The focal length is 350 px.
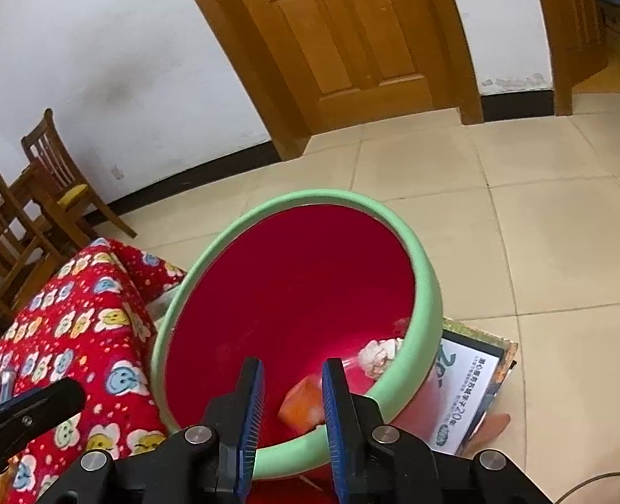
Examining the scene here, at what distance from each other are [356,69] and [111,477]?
1.712 metres

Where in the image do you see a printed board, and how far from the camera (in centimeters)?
(466, 399), 36.2 centimeters

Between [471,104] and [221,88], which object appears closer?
[471,104]

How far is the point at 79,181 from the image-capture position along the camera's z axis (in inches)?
60.79

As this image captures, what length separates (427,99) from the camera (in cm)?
149.4

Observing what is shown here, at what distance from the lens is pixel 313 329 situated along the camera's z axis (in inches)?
16.65

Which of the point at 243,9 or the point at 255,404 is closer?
the point at 255,404

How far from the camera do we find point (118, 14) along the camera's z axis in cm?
120.0

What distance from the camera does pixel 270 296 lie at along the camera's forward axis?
0.379m

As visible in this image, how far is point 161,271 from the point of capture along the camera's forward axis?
54.6 cm

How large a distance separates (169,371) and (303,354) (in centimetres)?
19.7

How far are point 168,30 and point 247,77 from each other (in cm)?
45.0

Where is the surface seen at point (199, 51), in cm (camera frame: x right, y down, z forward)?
(-48.5, -92.2, 134.5)

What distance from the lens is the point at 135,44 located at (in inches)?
52.30

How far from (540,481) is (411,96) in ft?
5.188

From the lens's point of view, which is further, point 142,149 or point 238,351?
point 142,149

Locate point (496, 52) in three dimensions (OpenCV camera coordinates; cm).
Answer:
(74.0, -80.3, 107.2)

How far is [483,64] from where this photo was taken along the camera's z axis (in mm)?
1130
